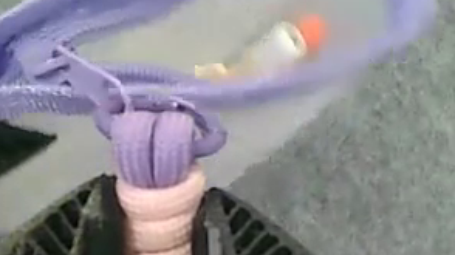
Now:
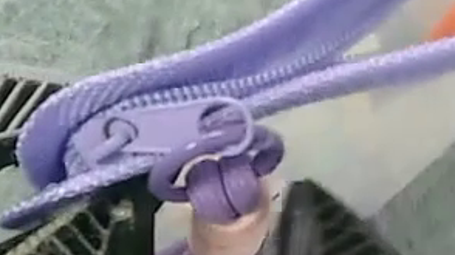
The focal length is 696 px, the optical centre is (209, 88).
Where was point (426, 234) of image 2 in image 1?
hidden
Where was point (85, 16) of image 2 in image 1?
out of view
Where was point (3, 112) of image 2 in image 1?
moved
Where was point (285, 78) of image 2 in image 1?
moved
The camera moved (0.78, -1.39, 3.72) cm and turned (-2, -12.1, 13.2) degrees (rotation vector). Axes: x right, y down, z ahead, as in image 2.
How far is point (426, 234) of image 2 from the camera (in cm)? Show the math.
Same point in image 1: hidden, so can't triangulate
Depth by eye ~ 31.3 cm
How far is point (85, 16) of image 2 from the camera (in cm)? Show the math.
Same point in image 1: out of view, so can't triangulate
Depth by eye ~ 34.3 cm
